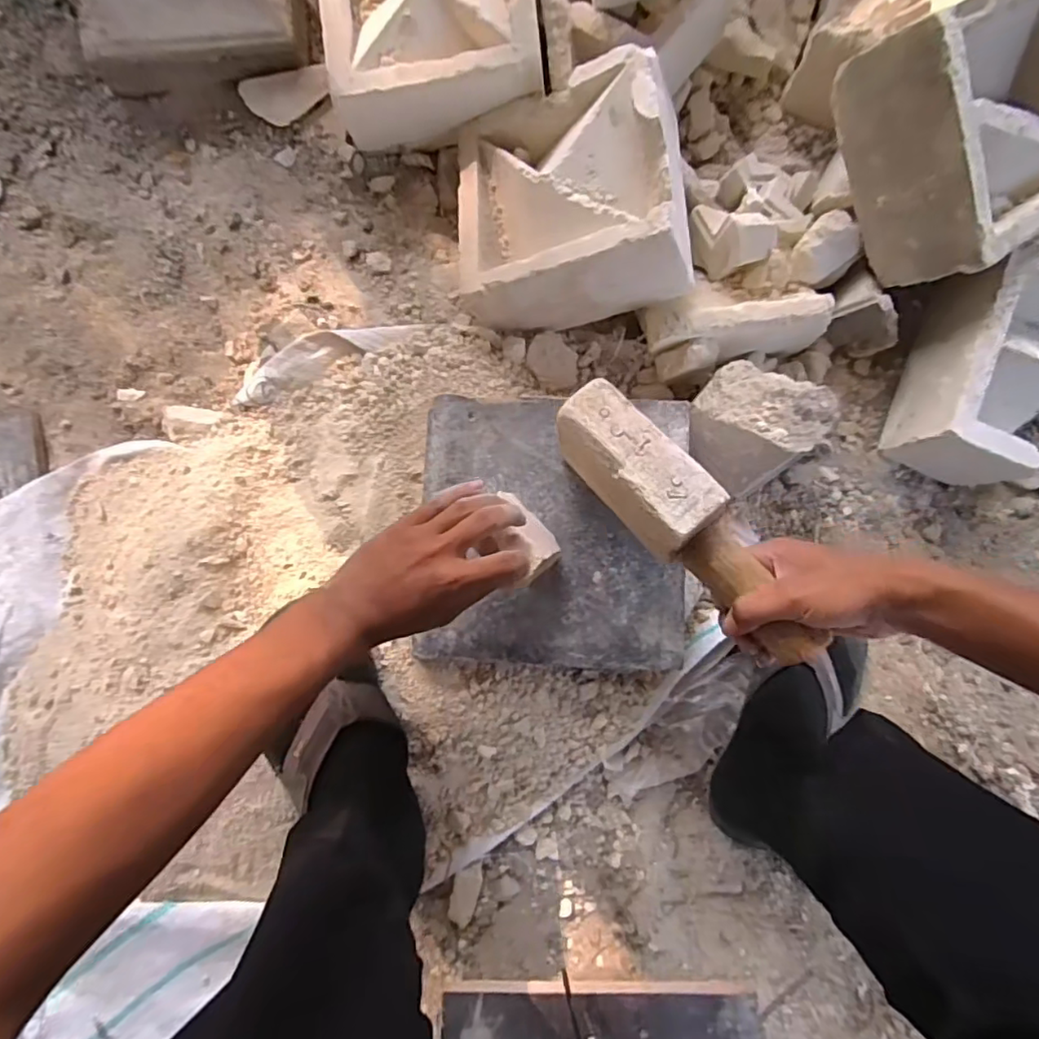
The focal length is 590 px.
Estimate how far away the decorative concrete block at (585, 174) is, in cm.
57.2
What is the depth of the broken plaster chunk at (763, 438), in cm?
56.2
